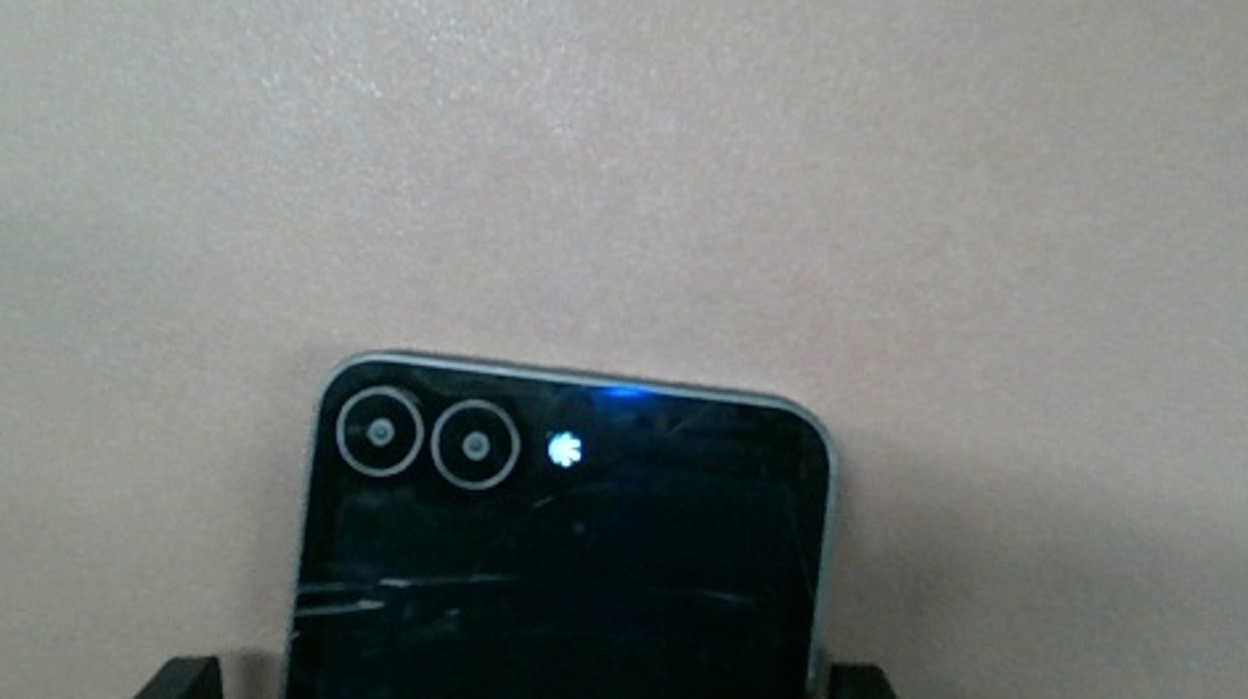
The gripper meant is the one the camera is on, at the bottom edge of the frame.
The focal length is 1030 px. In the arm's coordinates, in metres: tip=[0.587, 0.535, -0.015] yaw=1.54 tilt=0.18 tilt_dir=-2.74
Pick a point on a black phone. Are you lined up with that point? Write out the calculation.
Black phone: pixel (547, 660)
Going straight down, the gripper lands at: (535, 689)
Offset right in the picture ≈ 0.005 m
Offset up in the picture ≈ 0.012 m
Picture right, in the arm's axes = (cos(yaw), sin(yaw)) = (cos(1.54), sin(1.54)) = (0.031, 1.000)
Picture up, in the arm's axes = (-sin(yaw), cos(yaw)) = (-1.000, 0.031)
Move = offset right * picture right + offset up * picture up = 0.005 * (0.031, 1.000) + 0.012 * (-1.000, 0.031) = (-0.012, 0.005) m
Target = tip + move = (0.587, 0.535) + (-0.012, 0.005) = (0.575, 0.540) m
Distance to move = sqrt((-0.012)^2 + 0.005^2) = 0.013 m
Lined up (within 0.02 m)? 0.013 < 0.02, so yes
